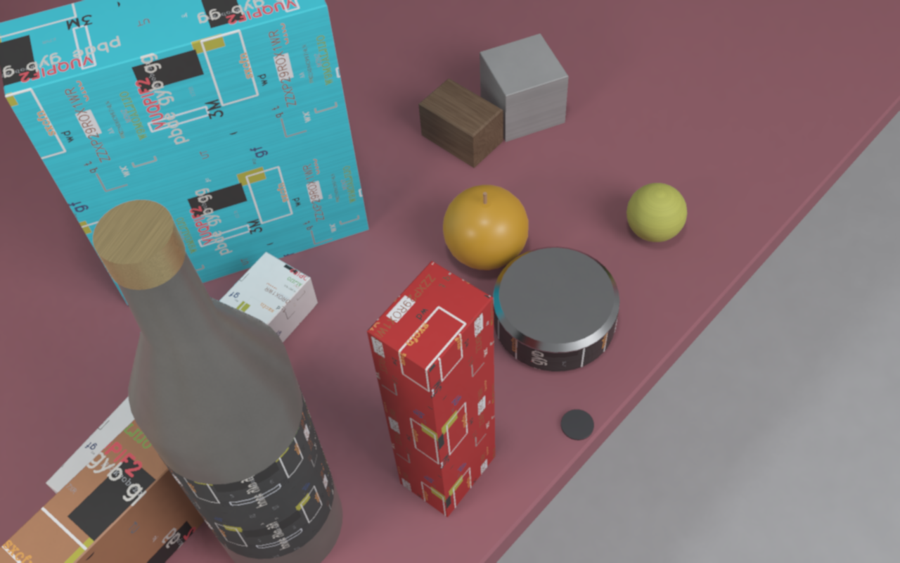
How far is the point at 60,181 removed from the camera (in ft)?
1.95

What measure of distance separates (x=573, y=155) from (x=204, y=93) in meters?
0.31

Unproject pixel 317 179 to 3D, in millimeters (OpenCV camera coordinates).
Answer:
(-91, -70, 675)

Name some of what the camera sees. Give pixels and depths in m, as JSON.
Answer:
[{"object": "box", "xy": [438, 384], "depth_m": 0.474}, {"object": "ball", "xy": [657, 212], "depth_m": 0.689}]

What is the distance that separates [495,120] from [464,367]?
309 millimetres

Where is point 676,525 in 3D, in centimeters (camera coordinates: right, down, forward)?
(33.2, 35.7, 144.0)

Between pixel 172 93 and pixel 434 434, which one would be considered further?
pixel 172 93

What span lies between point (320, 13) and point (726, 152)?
1.174ft

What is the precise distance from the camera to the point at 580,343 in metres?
0.64

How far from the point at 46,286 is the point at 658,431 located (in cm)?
103.9

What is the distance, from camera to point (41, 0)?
905 mm

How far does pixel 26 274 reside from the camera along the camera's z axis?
0.73m

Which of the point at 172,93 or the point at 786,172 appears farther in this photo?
the point at 786,172

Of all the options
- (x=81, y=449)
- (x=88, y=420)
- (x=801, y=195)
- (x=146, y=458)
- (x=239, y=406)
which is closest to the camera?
(x=239, y=406)

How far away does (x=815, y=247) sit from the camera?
1.71m

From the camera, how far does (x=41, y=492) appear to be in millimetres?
633

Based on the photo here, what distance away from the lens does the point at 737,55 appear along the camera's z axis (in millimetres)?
826

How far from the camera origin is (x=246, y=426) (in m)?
0.44
